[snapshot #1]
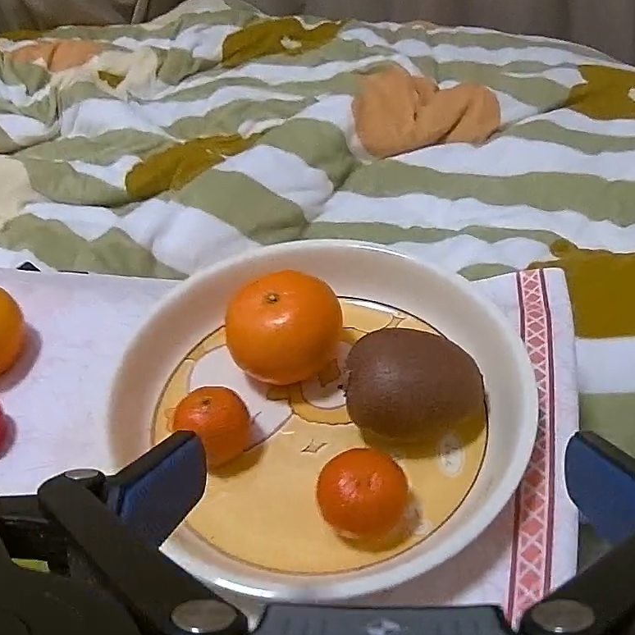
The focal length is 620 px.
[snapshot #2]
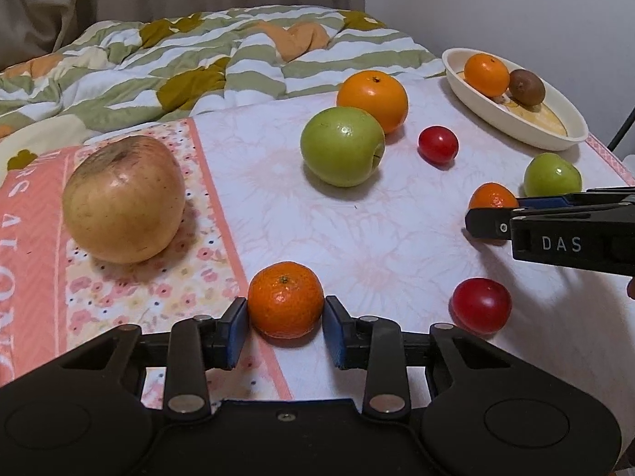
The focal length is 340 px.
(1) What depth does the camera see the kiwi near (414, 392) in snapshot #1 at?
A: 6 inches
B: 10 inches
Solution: B
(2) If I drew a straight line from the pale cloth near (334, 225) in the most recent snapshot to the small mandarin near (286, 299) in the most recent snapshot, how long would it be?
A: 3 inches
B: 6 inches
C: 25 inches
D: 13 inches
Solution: A
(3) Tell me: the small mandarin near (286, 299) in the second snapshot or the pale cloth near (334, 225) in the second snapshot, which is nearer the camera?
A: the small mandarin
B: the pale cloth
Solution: A
